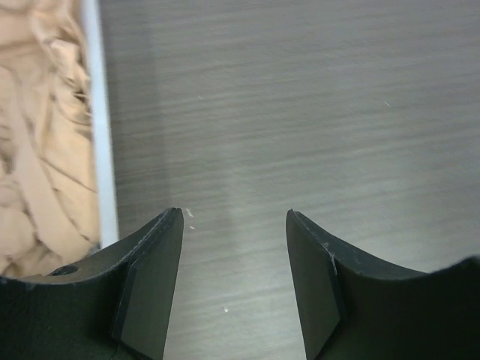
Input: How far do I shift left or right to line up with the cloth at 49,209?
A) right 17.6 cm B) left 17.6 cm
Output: B
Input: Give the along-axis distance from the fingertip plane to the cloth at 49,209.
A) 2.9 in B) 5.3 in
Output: A
